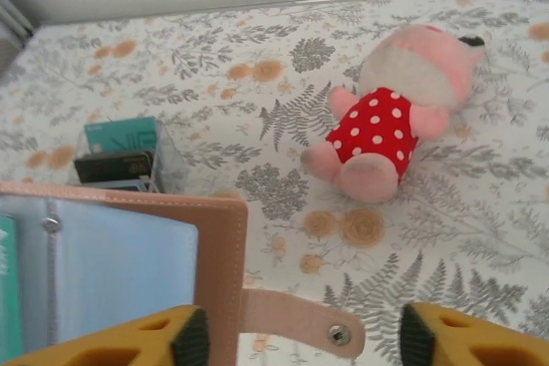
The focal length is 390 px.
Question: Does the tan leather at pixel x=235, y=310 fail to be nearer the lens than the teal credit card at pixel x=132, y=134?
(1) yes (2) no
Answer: 2

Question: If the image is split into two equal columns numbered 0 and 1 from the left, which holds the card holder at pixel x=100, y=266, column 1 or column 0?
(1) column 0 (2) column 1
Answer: 1

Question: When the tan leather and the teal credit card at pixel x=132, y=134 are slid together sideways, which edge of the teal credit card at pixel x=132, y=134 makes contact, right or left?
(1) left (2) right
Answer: 2

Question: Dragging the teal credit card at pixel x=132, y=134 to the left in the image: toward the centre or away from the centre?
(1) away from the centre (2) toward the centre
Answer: 1

